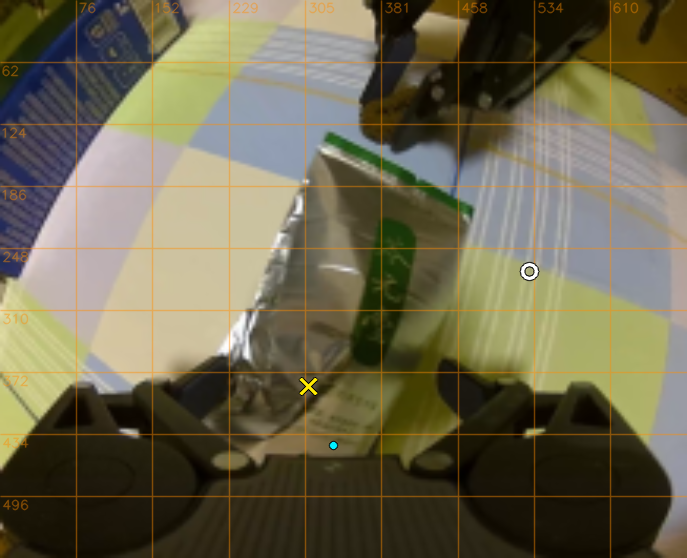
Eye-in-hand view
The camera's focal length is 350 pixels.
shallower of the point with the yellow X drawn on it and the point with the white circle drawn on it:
point with the yellow X drawn on it
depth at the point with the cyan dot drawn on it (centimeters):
12.2
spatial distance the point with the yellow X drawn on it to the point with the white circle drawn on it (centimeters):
12.9
